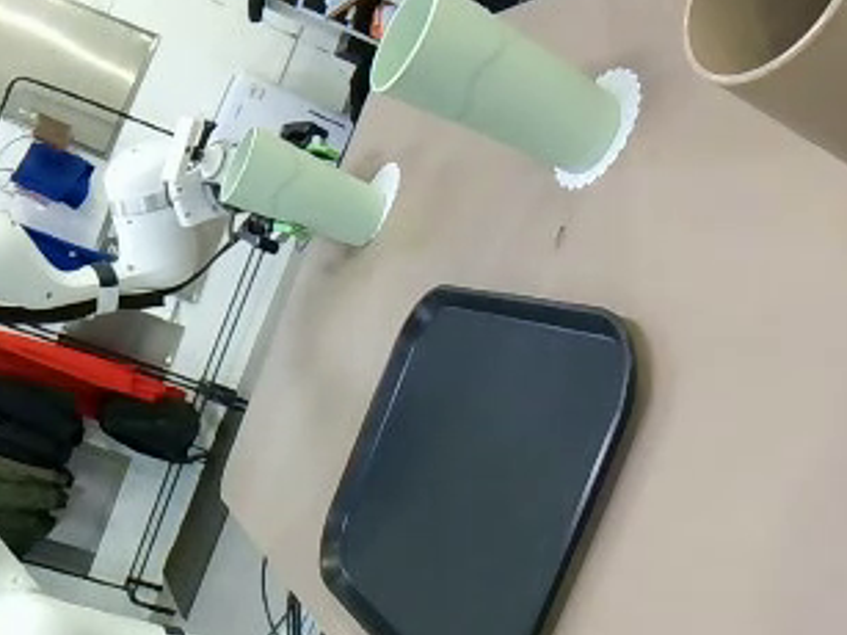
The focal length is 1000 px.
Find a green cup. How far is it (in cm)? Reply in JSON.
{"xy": [274, 180], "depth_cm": 100.1}
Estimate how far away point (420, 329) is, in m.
0.829
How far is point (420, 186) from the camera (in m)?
0.942
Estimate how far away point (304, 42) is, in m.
4.263
